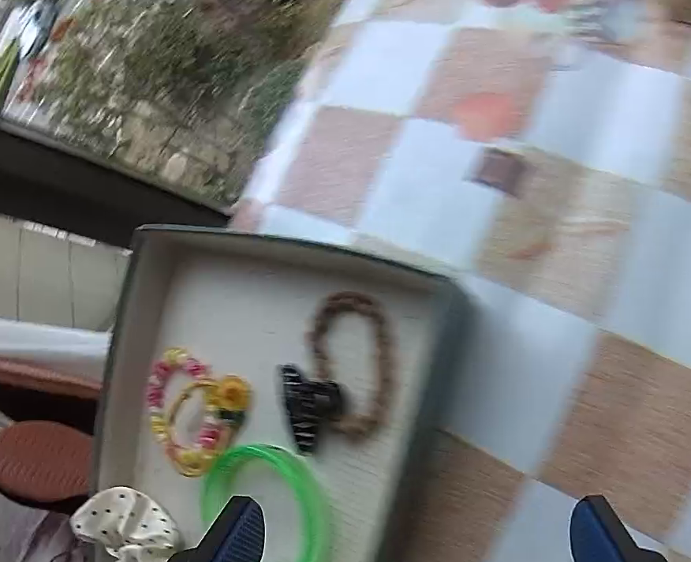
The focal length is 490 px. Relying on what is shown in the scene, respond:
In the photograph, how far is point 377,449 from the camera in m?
0.20

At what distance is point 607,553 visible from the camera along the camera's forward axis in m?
0.07

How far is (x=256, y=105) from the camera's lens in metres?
2.49

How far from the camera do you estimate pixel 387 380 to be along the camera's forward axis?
20.9 cm

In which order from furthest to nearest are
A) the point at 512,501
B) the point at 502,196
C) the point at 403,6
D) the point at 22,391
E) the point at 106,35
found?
the point at 106,35 → the point at 22,391 → the point at 403,6 → the point at 502,196 → the point at 512,501

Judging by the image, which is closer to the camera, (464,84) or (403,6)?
(464,84)

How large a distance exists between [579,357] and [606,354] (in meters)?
0.01

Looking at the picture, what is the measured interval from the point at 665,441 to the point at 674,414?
0.01 metres

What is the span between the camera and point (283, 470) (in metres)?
0.21

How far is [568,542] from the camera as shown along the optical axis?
6.11 inches

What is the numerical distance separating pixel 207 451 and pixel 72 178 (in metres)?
0.49

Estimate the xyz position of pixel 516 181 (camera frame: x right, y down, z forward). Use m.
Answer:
(0.074, -0.047, 0.205)

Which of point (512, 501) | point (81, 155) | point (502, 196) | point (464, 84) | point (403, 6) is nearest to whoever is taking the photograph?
point (512, 501)

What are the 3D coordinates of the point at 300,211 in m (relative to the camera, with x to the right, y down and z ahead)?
(-0.025, -0.038, 0.265)

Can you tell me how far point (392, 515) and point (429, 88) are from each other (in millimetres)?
207

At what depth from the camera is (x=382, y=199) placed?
9.37 inches

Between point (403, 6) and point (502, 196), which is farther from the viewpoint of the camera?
point (403, 6)

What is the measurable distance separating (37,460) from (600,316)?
0.55 m

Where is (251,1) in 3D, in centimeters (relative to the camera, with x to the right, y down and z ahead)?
(-58.8, -163.7, 244.5)

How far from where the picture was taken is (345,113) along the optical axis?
26.7cm

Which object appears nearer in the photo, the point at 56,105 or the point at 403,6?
the point at 403,6

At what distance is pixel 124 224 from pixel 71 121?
158.16 inches

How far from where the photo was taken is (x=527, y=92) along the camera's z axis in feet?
0.70
